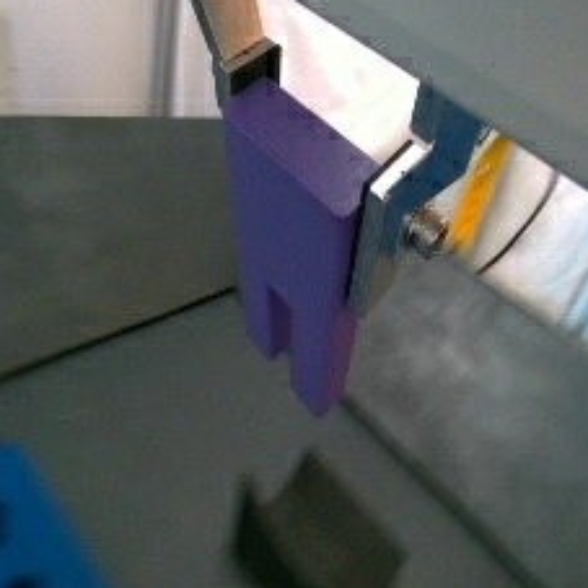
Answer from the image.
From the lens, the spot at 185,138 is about 59.8 centimeters away.
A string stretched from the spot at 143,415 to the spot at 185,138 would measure 32.0 centimeters.
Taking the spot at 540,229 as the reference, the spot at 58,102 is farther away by 30.0 centimeters.
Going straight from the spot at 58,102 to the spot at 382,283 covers 96.7 centimeters.
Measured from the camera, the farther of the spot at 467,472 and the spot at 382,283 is the spot at 467,472.
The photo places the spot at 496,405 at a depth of 47.7 centimeters.
